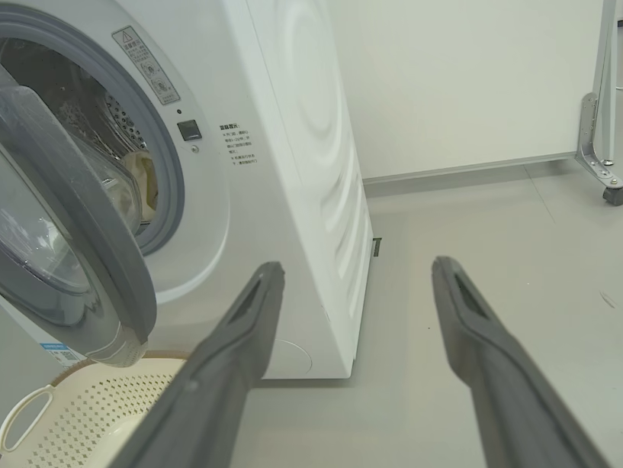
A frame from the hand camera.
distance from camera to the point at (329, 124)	0.617 metres
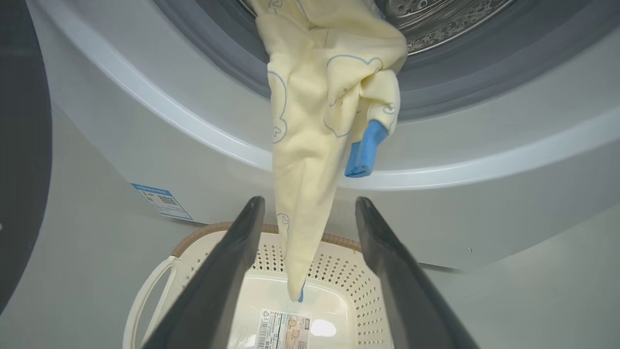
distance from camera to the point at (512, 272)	0.439 metres
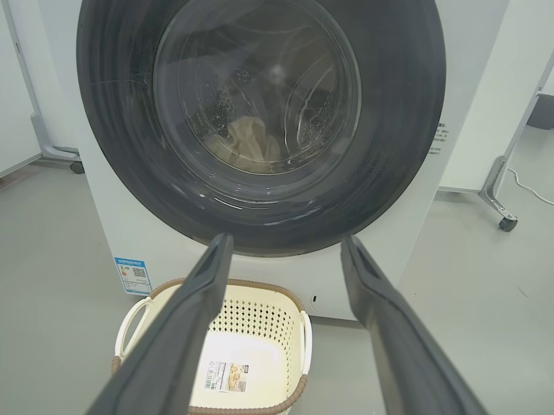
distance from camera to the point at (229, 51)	0.387 metres
